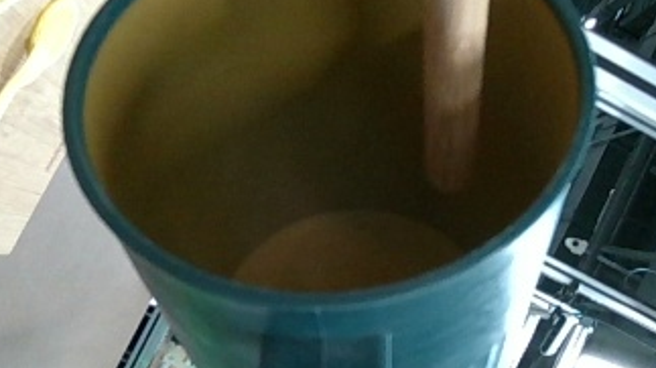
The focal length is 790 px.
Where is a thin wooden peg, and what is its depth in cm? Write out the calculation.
Location: (451, 70)
Edges: (424, 62), (483, 67)
Size in the image = sqrt((483 - 424)**2 + (67 - 62)**2) = 59 px
Physical size ~ 1.0 cm
Depth = focal length * physical size / size in the image = 790 * 1.0 / 59 = 13.4 cm
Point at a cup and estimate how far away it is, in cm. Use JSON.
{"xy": [332, 275], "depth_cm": 18.2}
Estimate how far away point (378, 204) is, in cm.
19.0
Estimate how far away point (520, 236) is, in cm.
10.3
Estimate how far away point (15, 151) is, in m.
0.62
